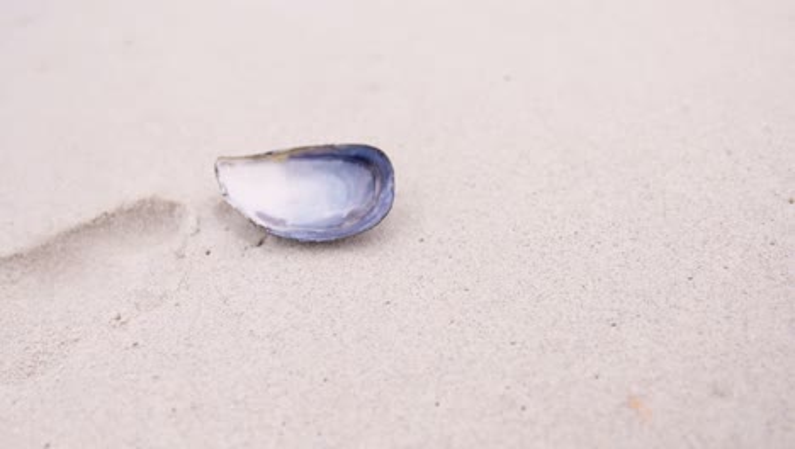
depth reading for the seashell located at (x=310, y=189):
0.35 m
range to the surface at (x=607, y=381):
0.30 m
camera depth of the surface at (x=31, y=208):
0.36 m
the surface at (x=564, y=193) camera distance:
0.36 m
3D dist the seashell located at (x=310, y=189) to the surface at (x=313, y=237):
0.02 m
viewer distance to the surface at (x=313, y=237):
0.34 m
